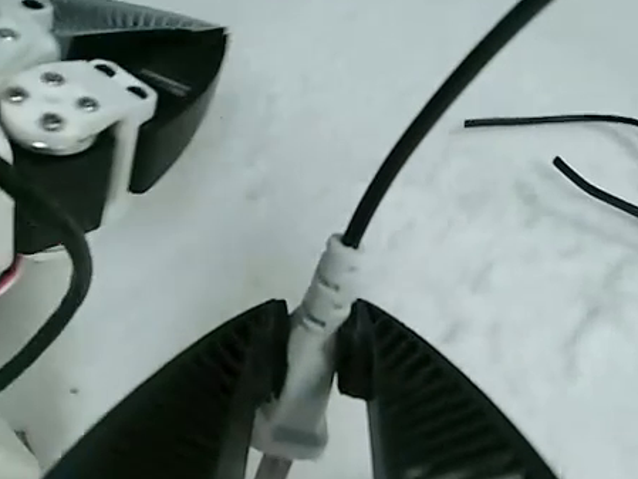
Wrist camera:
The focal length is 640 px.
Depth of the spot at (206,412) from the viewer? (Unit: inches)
3.9

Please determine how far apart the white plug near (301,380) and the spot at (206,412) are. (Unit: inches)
1.5

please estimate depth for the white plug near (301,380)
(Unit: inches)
5.3

